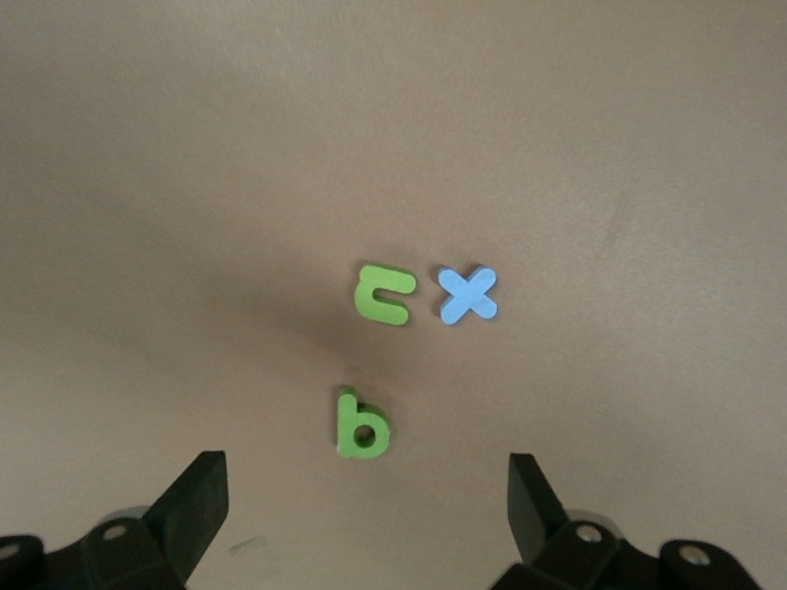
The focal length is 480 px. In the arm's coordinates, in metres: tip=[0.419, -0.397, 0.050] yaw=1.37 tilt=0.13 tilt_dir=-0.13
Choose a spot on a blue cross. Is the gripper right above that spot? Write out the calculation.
Blue cross: at (469, 294)
Where the gripper would land: (373, 411)
Gap right in the picture ≈ 0.043 m
Gap up in the picture ≈ 0.054 m
Picture right, in the arm's axes = (cos(yaw), sin(yaw)) = (cos(1.37), sin(1.37)) = (0.199, 0.980)
Picture up, in the arm's axes = (-sin(yaw), cos(yaw)) = (-0.980, 0.199)
Move = gap right × picture right + gap up × picture up = 0.043 × (0.199, 0.980) + 0.054 × (-0.980, 0.199) = (-0.044, 0.053) m
Goal = tip + move = (0.419, -0.397) + (-0.044, 0.053) = (0.375, -0.344) m
Length of the move = √((-0.044)² + 0.053²) = 0.069 m
Lined up (within 0.02 m)? 0.069 ≥ 0.02, so no
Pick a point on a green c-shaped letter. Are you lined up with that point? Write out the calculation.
Green c-shaped letter: at (391, 312)
Where the gripper would land: (373, 411)
Gap right in the picture ≈ 0.010 m
Gap up in the picture ≈ 0.046 m
Picture right, in the arm's axes = (cos(yaw), sin(yaw)) = (cos(1.37), sin(1.37)) = (0.199, 0.980)
Picture up, in the arm's axes = (-sin(yaw), cos(yaw)) = (-0.980, 0.199)
Move = gap right × picture right + gap up × picture up = 0.010 × (0.199, 0.980) + 0.046 × (-0.980, 0.199) = (-0.043, 0.019) m
Goal = tip + move = (0.419, -0.397) + (-0.043, 0.019) = (0.376, -0.378) m
Length of the move = √((-0.043)² + 0.019²) = 0.047 m
Lined up (within 0.02 m)? 0.047 ≥ 0.02, so no
